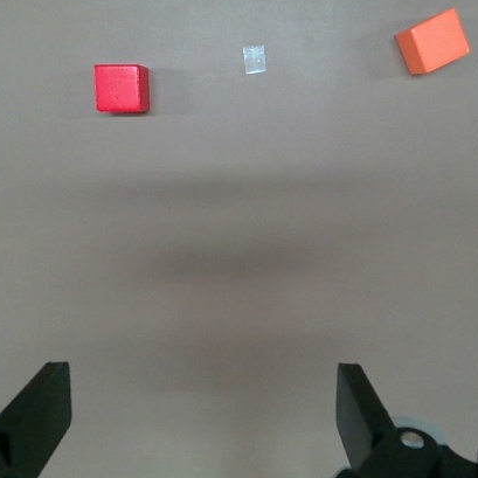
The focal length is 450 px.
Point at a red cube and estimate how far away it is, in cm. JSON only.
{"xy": [122, 88], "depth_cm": 48.3}
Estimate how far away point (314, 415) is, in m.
0.624
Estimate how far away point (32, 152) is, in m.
0.548
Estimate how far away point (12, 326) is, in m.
0.601
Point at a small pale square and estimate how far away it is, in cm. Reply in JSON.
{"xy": [255, 59], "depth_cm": 52.1}
